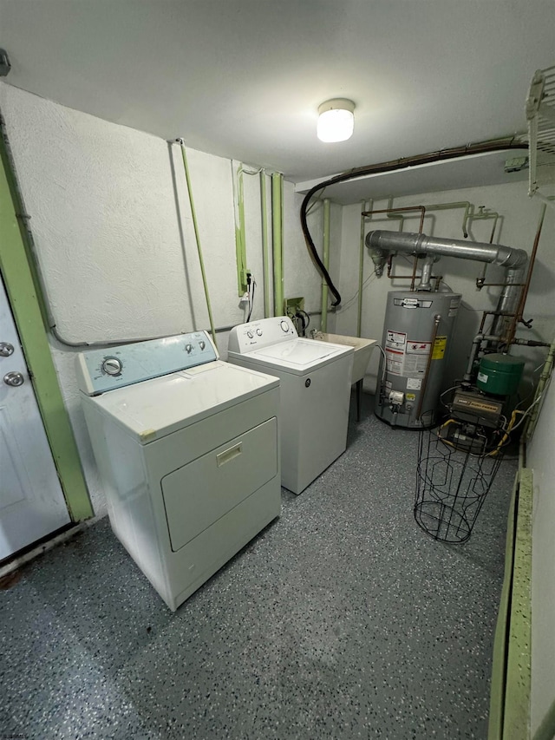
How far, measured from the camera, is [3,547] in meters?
1.44

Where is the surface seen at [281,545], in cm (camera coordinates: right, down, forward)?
(2, 98, 158)

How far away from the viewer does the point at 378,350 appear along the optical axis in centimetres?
341

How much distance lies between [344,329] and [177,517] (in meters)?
2.90

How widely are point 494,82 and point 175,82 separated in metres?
1.32

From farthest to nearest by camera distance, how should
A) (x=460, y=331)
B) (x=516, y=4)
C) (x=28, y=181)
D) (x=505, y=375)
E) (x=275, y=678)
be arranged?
(x=460, y=331) > (x=505, y=375) > (x=28, y=181) > (x=275, y=678) > (x=516, y=4)

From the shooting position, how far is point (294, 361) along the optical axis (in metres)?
1.83

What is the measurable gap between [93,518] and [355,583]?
155 centimetres

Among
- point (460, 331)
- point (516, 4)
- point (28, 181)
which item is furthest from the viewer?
point (460, 331)

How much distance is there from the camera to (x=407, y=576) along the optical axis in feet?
4.59

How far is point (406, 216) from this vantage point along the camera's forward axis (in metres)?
2.83

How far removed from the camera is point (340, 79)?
3.78ft

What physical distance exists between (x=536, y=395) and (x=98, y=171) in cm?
332

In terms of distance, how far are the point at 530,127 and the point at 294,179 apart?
1963mm

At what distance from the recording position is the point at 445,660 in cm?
110

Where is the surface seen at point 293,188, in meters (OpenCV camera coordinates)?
(0.14, -1.63, 2.54)

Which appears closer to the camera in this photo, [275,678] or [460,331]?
[275,678]

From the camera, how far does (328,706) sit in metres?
0.98

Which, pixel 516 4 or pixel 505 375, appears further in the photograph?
pixel 505 375

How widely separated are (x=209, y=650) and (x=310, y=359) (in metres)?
1.48

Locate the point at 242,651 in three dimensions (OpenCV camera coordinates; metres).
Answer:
(-0.14, 1.12, 1.13)

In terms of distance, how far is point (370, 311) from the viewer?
10.8 feet

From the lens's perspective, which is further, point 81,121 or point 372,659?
point 81,121
